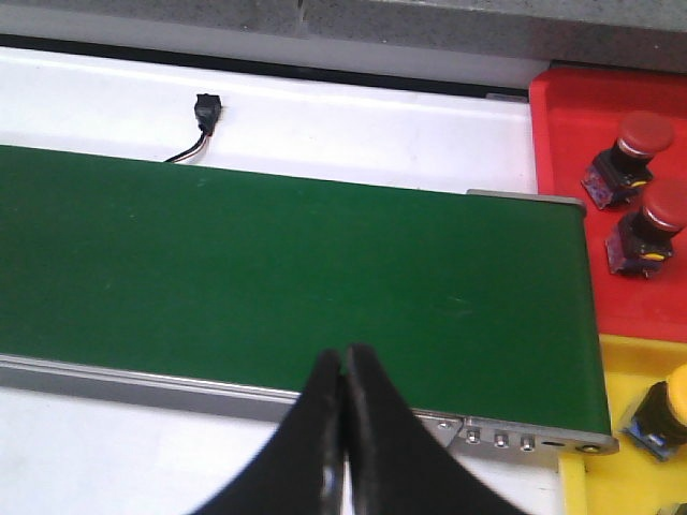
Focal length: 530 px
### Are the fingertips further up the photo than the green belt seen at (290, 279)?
no

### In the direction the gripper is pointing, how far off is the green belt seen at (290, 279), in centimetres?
19.6

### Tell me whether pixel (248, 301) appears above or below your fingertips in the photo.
above

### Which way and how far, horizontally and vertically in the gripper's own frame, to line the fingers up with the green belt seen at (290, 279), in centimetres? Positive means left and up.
[3.5, -6.2]

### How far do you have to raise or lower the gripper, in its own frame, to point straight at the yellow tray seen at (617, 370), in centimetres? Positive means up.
-13.3

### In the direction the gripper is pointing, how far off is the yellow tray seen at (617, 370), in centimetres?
20.8

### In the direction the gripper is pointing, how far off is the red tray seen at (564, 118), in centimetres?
39.8

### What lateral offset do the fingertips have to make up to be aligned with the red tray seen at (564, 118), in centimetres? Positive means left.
-19.8

